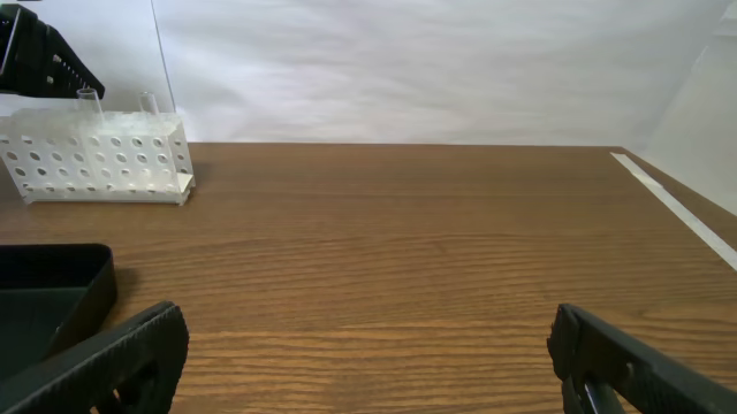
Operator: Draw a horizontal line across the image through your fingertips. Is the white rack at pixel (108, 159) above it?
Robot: Yes.
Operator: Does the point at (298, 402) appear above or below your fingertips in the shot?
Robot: The point at (298, 402) appears below the fingertips in the shot.
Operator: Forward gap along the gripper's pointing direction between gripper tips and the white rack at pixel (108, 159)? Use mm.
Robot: The white rack at pixel (108, 159) is 286 millimetres ahead.
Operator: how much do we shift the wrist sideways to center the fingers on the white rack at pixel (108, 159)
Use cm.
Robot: Maybe 30.4 centimetres left.
